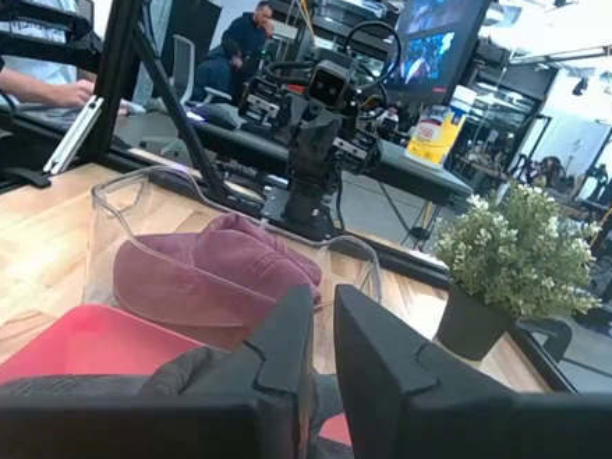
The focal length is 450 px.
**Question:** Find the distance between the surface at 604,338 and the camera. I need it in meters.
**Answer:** It's roughly 3.656 meters from the lens.

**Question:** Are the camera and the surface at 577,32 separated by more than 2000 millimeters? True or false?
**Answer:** True.

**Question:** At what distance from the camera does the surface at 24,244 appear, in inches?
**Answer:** 17.9 inches from the camera.

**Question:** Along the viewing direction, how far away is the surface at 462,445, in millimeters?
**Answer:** 50 millimeters, roughly.

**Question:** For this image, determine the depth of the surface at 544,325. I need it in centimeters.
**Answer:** Roughly 70.7 centimeters.

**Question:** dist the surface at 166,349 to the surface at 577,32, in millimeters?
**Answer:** It's about 5551 millimeters.

